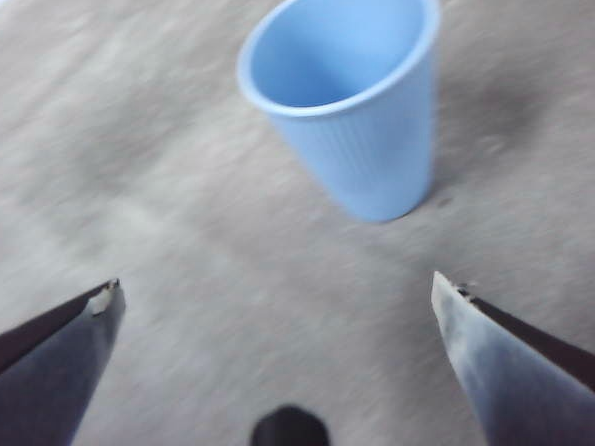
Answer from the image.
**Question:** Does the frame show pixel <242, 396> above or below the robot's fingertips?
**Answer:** below

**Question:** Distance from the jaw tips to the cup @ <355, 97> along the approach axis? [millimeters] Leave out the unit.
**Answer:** 52

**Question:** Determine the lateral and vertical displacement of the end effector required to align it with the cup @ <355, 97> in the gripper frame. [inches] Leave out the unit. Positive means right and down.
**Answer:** [1.0, -2.0]

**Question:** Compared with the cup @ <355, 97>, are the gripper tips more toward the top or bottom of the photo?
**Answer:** bottom

